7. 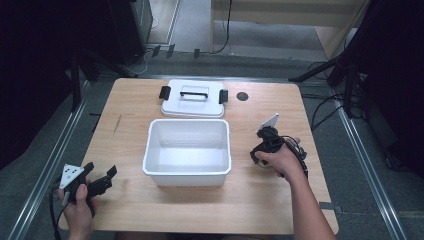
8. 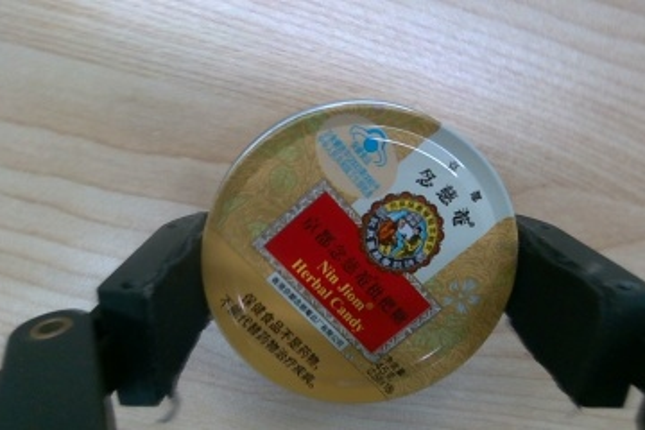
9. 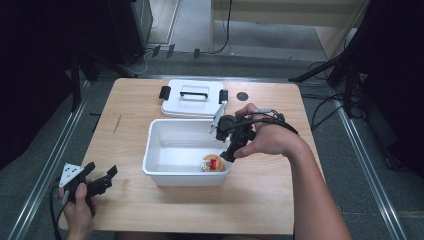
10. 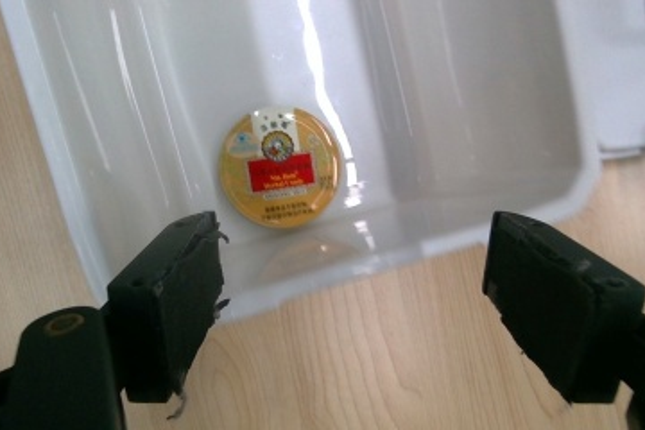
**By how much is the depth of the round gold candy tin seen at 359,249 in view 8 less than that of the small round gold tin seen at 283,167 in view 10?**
16.0cm.

